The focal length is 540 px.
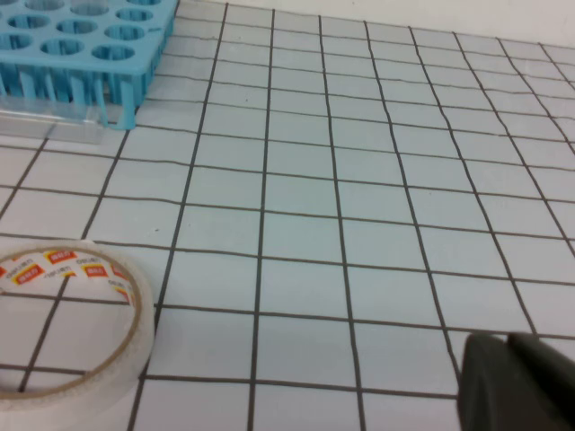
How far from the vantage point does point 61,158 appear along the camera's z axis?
357 millimetres

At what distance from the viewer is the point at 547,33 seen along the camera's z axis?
1.944ft

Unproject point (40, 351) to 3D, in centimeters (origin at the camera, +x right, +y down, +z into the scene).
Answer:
(-10.9, 5.9, 25.0)

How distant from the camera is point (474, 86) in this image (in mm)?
508

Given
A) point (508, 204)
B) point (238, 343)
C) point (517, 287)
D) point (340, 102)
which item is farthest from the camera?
point (340, 102)

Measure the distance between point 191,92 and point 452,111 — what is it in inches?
8.68

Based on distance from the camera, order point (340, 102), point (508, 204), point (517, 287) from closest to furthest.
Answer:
point (517, 287)
point (508, 204)
point (340, 102)

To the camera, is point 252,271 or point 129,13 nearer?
point 252,271

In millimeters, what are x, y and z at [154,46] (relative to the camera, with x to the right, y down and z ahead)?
(-87, -122, 379)

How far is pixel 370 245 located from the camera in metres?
0.330

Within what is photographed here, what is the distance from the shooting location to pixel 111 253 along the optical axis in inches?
10.81

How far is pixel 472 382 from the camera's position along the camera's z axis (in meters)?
0.105

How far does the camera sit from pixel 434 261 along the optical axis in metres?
0.325

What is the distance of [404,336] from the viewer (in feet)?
0.923

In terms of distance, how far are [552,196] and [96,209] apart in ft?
1.022

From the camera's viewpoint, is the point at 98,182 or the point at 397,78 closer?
the point at 98,182

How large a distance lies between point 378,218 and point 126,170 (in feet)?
0.548

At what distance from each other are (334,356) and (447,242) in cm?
11.9

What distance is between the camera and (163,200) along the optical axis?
33.8cm

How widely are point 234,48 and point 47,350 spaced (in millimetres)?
344

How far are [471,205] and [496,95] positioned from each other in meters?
0.177

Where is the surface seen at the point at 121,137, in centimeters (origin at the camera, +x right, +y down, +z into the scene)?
(-11.1, -5.9, 38.2)
